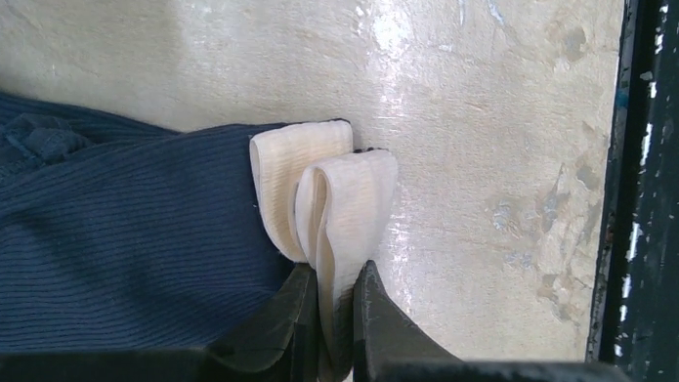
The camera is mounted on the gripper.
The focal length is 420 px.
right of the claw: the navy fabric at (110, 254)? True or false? false
